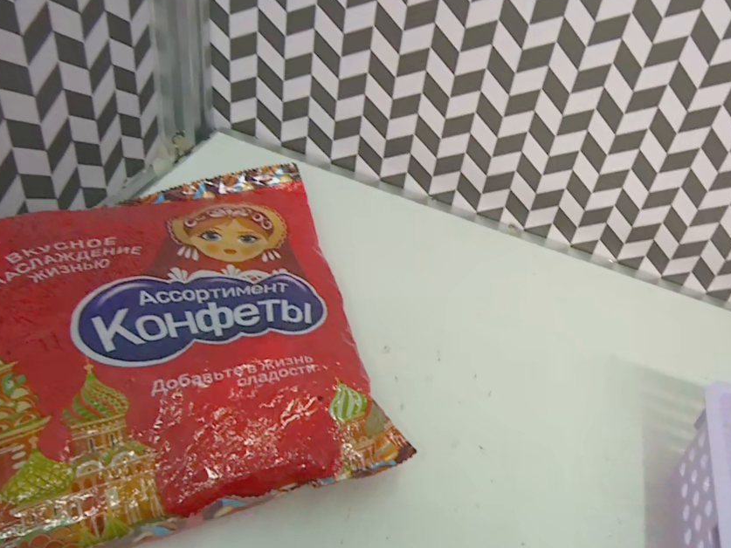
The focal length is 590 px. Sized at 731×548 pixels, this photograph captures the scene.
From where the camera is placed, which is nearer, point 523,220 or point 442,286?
point 442,286

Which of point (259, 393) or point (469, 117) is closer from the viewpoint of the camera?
point (259, 393)

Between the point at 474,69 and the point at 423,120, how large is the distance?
2.69 inches

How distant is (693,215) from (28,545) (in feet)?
1.674

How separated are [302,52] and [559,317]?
12.36 inches

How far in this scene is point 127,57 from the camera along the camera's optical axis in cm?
50.7

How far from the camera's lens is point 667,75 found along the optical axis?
43.7 centimetres

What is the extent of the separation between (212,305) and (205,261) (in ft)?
0.135

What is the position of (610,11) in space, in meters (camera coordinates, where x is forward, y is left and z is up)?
(0.428, -0.195, 0.196)

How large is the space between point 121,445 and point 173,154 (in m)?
0.329

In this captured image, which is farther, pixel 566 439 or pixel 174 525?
pixel 566 439

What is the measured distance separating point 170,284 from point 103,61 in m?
0.185

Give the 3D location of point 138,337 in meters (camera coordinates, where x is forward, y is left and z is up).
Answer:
(0.366, 0.117, -0.032)

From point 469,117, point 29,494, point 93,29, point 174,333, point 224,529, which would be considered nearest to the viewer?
point 29,494

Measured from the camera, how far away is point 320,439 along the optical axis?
0.340m

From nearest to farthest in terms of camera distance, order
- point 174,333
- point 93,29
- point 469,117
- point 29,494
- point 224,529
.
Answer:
point 29,494 < point 224,529 < point 174,333 < point 93,29 < point 469,117

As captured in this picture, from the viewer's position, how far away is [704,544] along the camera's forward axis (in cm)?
30.1

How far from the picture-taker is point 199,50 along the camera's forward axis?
559mm

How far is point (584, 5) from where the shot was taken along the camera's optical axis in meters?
0.433

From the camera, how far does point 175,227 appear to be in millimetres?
443

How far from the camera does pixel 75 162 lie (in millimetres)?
494

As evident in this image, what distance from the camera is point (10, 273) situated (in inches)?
15.61

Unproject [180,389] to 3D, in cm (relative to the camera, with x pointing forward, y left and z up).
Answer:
(34.7, 9.1, -5.7)
